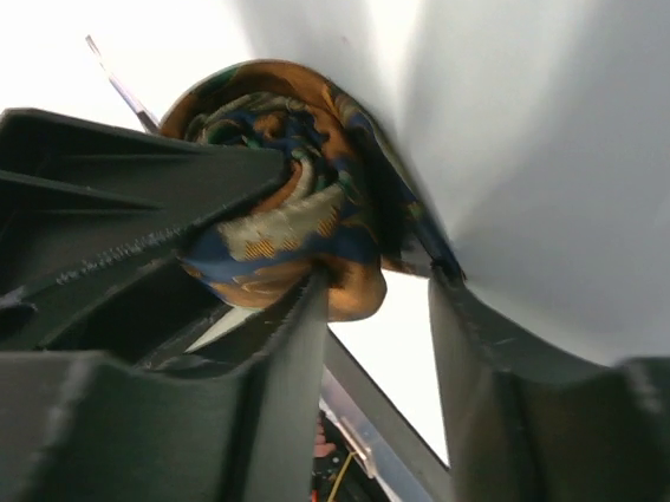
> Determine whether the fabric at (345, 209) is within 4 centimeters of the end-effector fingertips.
yes
